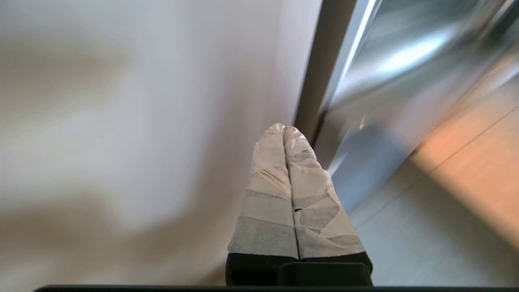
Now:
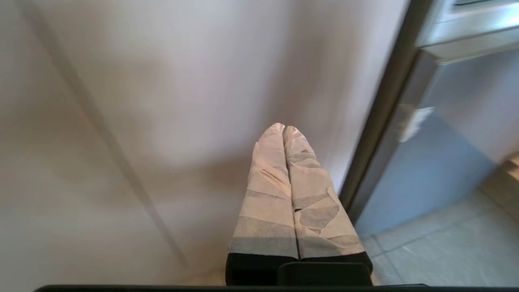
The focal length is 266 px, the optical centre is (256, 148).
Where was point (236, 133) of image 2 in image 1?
[126, 239]
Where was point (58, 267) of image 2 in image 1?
out of view
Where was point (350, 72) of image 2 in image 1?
[250, 149]
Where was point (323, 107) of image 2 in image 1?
[228, 182]
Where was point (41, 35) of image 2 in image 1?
out of view
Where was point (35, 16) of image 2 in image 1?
out of view
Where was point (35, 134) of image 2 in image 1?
out of view
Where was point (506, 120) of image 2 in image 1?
[404, 141]
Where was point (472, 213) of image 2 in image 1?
[387, 203]
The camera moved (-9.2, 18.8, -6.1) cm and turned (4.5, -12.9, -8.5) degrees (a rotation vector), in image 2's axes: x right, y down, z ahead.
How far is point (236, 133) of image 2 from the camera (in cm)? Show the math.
In image 1: (126, 239)
Lens distortion: small
Without the rotation = (126, 239) rotated by (-4.5, 12.9, 8.5) degrees = (179, 239)
Disparity in y = 239 - 133 = 106 px
Pixels from centre = 239 - 148 = 91 px
Depth = (focal length * move down - pixels from centre * move ahead) / disparity = (266 * 18.8 - 91 * (-6.1)) / 106 = (5000.8 - (-555.1)) / 106 = 5555.9 / 106 = 52.4 cm
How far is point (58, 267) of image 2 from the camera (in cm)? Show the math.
In image 1: out of view, so can't triangulate
Depth by eye ≈ 64.0 cm
